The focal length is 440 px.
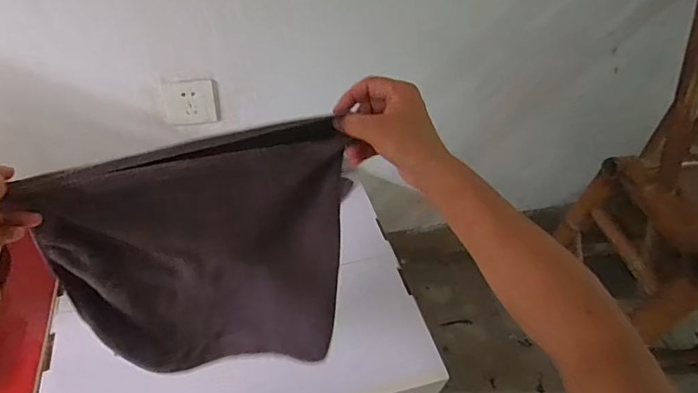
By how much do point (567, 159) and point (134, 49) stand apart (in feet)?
3.196

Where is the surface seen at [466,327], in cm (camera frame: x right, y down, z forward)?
(30.3, 33.9, 114.6)

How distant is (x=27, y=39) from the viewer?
64.0 cm

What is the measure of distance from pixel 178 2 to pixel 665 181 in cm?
95.8

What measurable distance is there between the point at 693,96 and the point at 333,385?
843 mm

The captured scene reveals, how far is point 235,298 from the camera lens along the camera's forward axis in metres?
0.542

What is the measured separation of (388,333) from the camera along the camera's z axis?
31.61 inches

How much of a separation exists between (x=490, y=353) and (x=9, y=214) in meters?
1.048

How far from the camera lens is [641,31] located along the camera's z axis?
0.859 metres

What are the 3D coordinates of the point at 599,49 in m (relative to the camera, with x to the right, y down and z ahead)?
(0.521, -0.307, 0.938)

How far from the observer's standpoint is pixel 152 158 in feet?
1.246

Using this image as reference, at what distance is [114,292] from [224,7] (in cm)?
46.2

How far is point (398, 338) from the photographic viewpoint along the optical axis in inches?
31.14

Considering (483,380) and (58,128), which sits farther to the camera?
(483,380)

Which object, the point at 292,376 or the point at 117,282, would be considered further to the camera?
the point at 292,376

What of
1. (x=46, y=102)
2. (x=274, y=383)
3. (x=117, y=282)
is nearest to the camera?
(x=117, y=282)

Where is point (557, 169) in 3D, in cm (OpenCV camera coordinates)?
(52.1, -6.6, 112.1)

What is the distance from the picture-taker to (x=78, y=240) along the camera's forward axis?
396 mm

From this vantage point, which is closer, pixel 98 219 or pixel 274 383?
pixel 98 219

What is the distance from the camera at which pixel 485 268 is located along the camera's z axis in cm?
41.3

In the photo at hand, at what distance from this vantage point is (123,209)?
1.316 feet

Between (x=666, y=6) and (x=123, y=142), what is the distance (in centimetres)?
100.2

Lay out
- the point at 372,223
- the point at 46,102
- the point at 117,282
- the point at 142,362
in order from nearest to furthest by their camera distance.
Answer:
1. the point at 117,282
2. the point at 142,362
3. the point at 46,102
4. the point at 372,223
